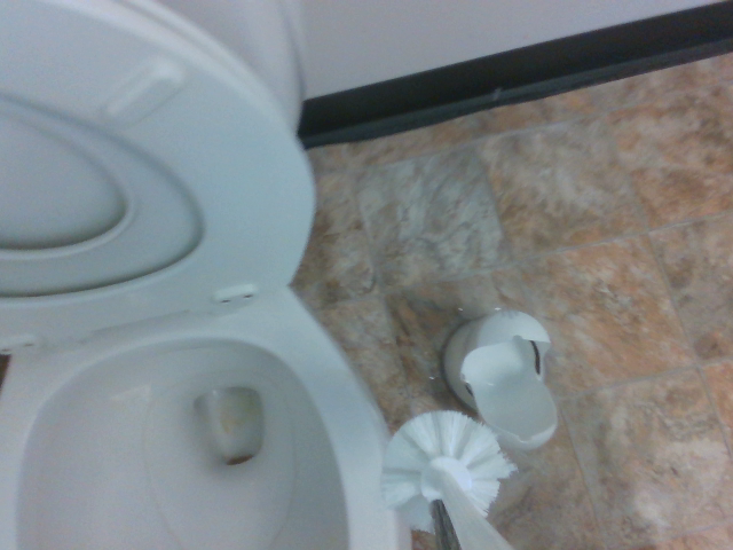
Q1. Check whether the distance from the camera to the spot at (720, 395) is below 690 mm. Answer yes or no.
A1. no

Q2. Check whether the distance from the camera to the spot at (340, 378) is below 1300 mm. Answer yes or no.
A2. yes

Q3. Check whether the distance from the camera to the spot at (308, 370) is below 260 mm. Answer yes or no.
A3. no

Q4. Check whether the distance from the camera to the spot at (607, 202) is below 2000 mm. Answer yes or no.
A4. yes

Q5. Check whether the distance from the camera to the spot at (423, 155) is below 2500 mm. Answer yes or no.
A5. yes

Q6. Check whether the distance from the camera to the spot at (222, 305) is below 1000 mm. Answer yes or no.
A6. yes

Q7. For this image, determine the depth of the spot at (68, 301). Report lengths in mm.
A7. Looking through the camera, the spot at (68, 301) is about 512 mm away.

